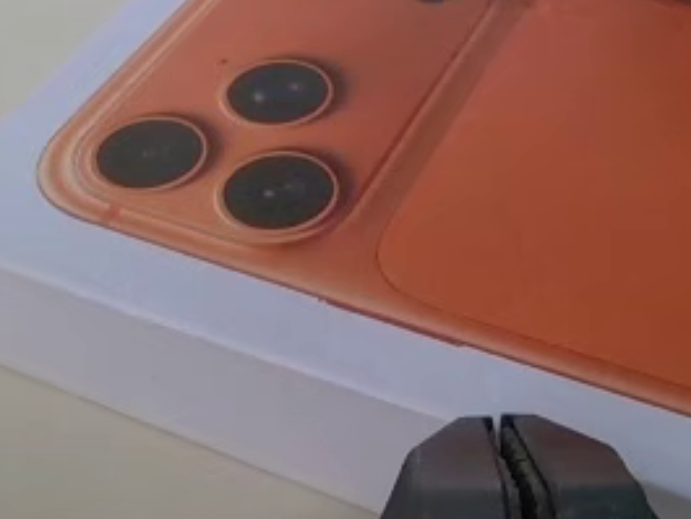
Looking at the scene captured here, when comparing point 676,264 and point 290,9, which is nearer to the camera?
point 676,264

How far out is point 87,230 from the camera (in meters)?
0.136

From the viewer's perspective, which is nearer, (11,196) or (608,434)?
(608,434)

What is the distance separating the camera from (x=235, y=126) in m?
0.143

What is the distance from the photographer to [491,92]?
0.480ft

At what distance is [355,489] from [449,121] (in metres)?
0.052

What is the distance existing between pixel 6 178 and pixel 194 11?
42 millimetres

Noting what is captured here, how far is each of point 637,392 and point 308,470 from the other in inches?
1.58

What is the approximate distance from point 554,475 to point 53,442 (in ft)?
0.242

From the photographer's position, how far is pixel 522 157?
0.135m

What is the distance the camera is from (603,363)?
10.7 cm

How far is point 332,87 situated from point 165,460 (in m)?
0.057

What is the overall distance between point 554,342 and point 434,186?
0.097 ft

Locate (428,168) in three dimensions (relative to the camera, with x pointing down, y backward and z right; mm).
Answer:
(-12, -133, 11)

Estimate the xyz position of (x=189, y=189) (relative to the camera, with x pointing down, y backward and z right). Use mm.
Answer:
(-9, -137, -20)

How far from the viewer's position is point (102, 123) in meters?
0.146

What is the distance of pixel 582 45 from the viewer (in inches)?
6.19

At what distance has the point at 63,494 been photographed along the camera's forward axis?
0.402 ft

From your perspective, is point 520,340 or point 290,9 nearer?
point 520,340

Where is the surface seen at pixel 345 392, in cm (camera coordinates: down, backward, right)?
(1.4, -11.1, 0.0)

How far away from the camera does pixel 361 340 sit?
0.116 metres
